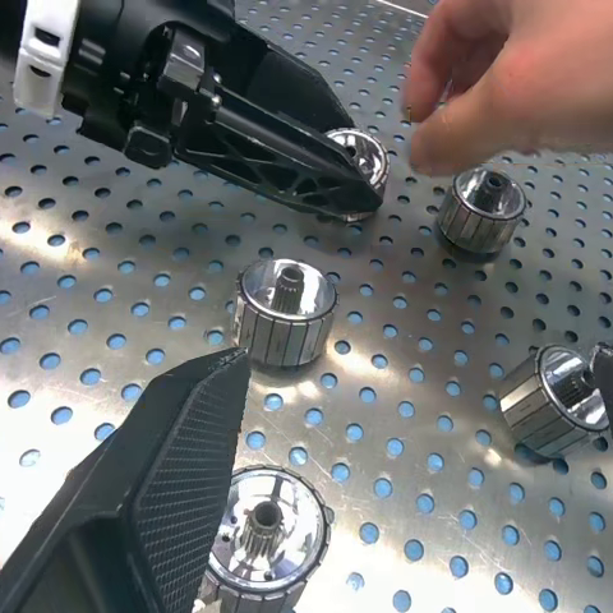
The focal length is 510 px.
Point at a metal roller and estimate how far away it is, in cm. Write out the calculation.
Location: (485, 203)
Edge pixels: (464, 248), (498, 173)
Span in the image = sqrt((498 - 464)**2 + (248 - 173)**2) = 82 px
Real span ~ 3.7 cm
Distance = focal length * real span / span in the image = 510 * 3.7 / 82 = 23.0 cm
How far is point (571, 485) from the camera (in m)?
0.180
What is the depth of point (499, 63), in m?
0.140
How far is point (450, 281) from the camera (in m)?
0.226
